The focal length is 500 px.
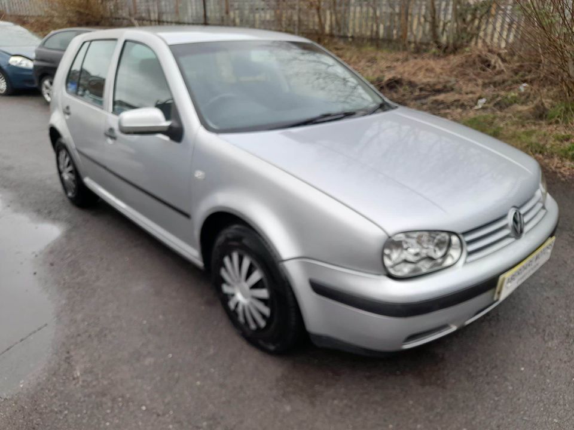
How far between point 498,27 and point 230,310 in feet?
23.2

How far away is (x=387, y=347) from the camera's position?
2.15m

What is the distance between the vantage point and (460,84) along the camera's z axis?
7195mm

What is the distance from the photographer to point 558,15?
5.26 meters

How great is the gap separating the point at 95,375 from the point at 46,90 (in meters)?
8.11

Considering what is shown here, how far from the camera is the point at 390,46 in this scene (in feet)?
31.2

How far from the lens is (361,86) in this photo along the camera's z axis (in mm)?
3629

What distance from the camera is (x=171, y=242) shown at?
3197mm

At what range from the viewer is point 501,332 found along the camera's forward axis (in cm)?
276

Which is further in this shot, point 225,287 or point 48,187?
point 48,187

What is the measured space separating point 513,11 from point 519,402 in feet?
19.2

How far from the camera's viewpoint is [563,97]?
578 cm

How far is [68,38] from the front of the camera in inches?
360

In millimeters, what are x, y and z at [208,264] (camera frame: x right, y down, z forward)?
(-472, 302, 3000)

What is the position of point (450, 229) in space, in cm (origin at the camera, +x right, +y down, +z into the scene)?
(69, 6, 210)

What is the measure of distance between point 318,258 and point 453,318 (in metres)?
0.65

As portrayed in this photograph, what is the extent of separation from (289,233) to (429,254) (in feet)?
2.03

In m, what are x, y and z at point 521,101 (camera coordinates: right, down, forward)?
(2.98, -1.45, 6.31)

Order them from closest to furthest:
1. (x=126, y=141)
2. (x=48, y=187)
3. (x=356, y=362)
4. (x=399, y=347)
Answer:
(x=399, y=347) < (x=356, y=362) < (x=126, y=141) < (x=48, y=187)

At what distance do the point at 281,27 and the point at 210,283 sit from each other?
8.84m

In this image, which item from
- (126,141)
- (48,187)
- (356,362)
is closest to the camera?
(356,362)

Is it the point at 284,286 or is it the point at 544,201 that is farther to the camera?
the point at 544,201

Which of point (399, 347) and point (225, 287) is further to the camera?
point (225, 287)
